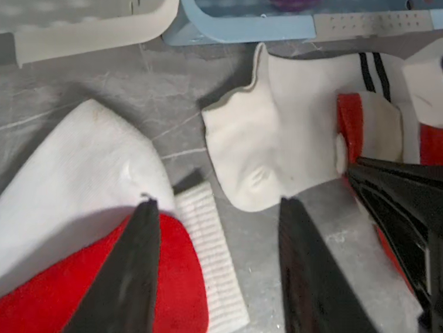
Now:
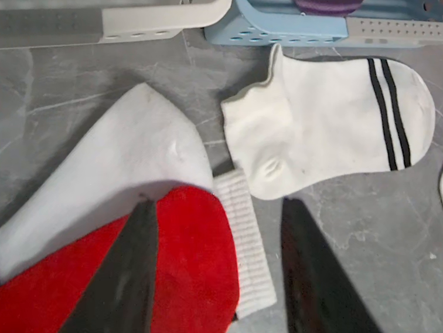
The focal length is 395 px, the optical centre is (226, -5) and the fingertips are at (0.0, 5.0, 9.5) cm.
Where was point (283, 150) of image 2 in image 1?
[271, 157]
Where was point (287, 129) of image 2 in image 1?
[274, 134]
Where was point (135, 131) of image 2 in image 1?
[82, 155]
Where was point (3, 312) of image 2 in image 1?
out of view
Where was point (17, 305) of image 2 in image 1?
out of view
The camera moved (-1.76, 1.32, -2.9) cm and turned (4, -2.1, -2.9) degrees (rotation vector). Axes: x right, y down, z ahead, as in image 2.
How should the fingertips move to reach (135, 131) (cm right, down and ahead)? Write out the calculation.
Same point in image 1: (82, 155)
Lens distortion: small
Without the rotation = (82, 155) rotated by (-4, 2.1, 2.9) degrees = (85, 178)
Shift in x = 85 - 135 = -50 px
Pixels from centre = 85 - 226 = -141 px
Depth = (focal length · move right - pixels from centre · move ahead) / shift = (395 · (-1.76) - (-141) · (-2.9)) / (-50) = (-695.2 - 408.9) / (-50) = -1104.1 / (-50) = 22.1 cm
Right of the camera ≈ -5.1 cm
Down from the camera ≈ 7.1 cm
From the fingertips = (right, down, depth) - fingertips = (-5.1, 7.1, 22.1) - (0.0, 5.0, 9.5) = (-5.1, 2.1, 12.6) cm
Is that point where the fingertips would close? no
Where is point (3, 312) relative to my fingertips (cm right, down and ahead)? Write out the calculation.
Same point in image 1: out of view, so can't triangulate
Depth ≈ 18.0 cm
Right of the camera ≈ -10.2 cm
Down from the camera ≈ 13.6 cm
From the fingertips = (right, down, depth) - fingertips = (-10.2, 13.6, 18.0) - (0.0, 5.0, 9.5) = (-10.2, 8.6, 8.5) cm
Is that point where the fingertips would close? no
